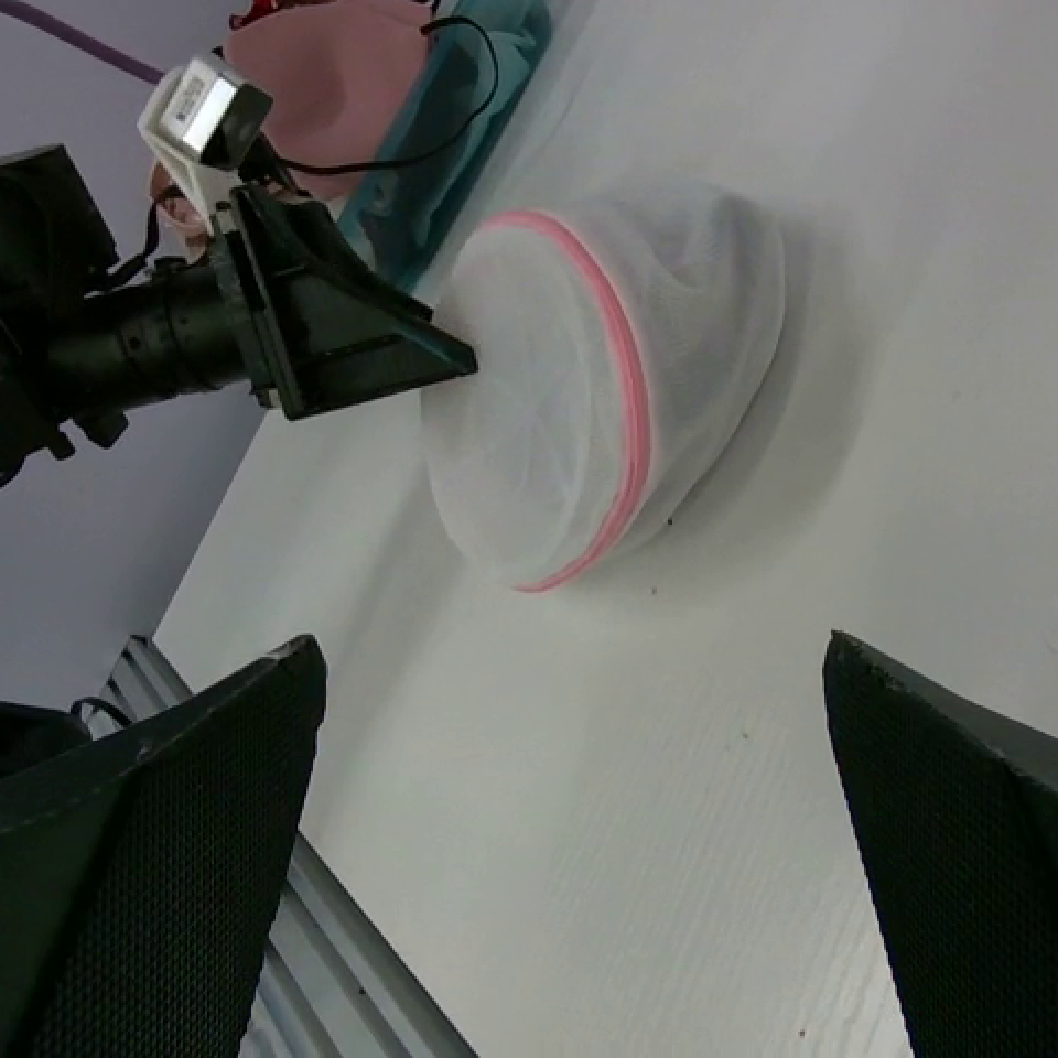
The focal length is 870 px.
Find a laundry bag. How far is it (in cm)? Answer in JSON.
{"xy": [618, 314], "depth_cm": 30.6}
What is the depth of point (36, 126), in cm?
69.3
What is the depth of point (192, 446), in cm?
81.9
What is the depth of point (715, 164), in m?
0.470
